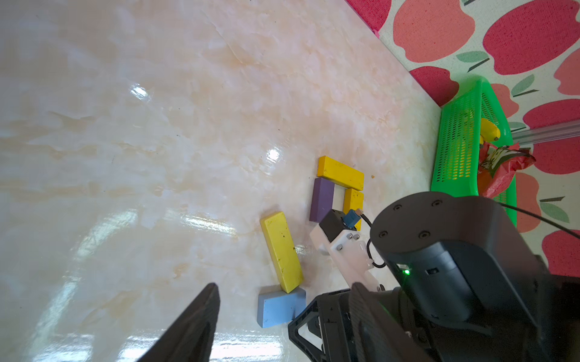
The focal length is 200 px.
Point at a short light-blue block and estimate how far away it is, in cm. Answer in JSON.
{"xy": [281, 306], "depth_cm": 23.6}
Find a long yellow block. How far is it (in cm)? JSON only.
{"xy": [275, 225], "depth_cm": 24.6}
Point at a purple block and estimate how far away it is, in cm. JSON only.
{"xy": [323, 194], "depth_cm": 29.4}
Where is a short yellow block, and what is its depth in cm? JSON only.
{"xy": [353, 196], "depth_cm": 32.9}
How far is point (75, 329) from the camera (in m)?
0.158
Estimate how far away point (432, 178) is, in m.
0.515
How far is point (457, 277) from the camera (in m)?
0.115
